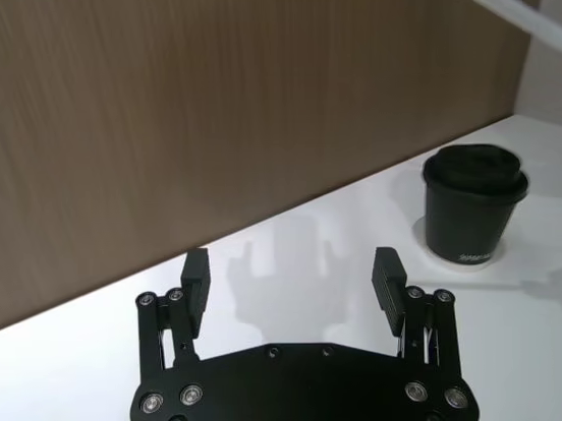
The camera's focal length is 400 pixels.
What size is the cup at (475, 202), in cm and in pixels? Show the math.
Physical size ≈ 11.3 cm
Edges: (474, 143), (478, 263)
Size in the image = √((478 − 474)² + (263 − 143)²) = 120 px
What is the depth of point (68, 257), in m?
0.36
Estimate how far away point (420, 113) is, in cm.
57.9
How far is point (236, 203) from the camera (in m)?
0.45
